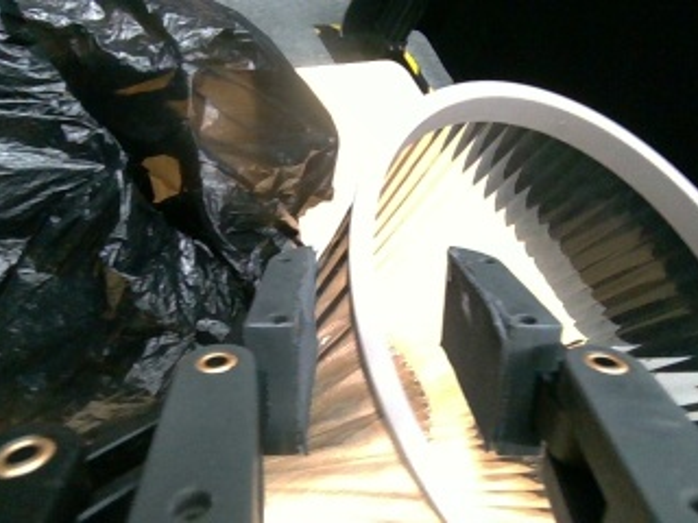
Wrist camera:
Determine whether the spot at (378,129) is positioned farther from the camera than the spot at (182,262). (yes/no) yes
delta depth the spot at (358,46) vs the spot at (121,201)? Tell me briefly. By about 1.453 m.
Of the spot at (51,251) and the spot at (193,86), which lies nearer to the camera? Tell me briefly. The spot at (51,251) is closest.
How far is the spot at (378,129) located from the spot at (51,251)? Tell me briefly. About 0.421 m, straight-line.
From the camera, how far is the spot at (611,57)? Tell me briefly. Approximately 1.153 m.
How far are the spot at (193,86) and the spot at (182,262) from each other? Tell me briefly. Straight line: 0.085 m.
